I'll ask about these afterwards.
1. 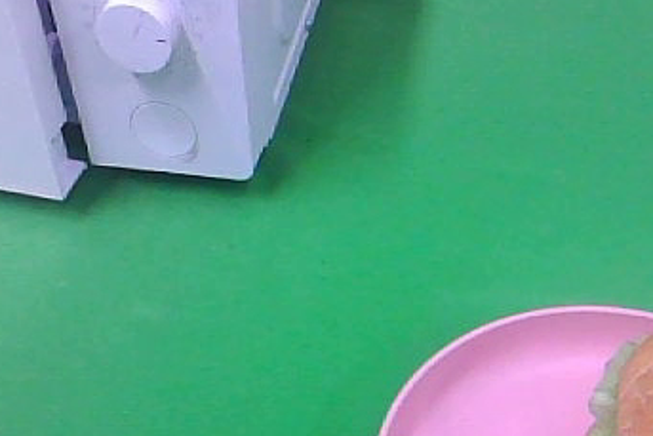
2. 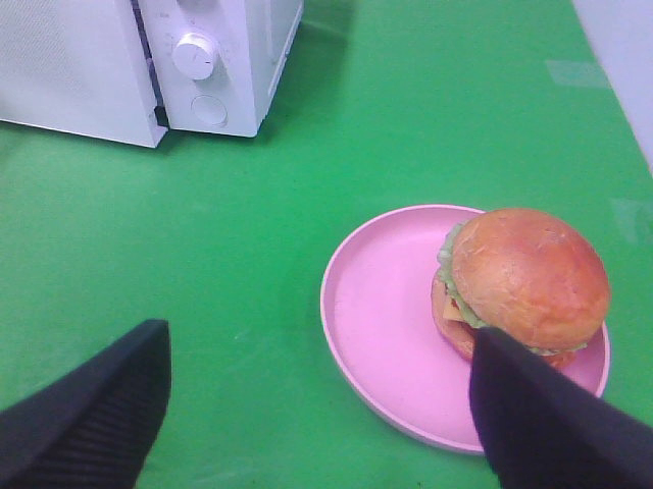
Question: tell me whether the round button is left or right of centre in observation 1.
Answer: left

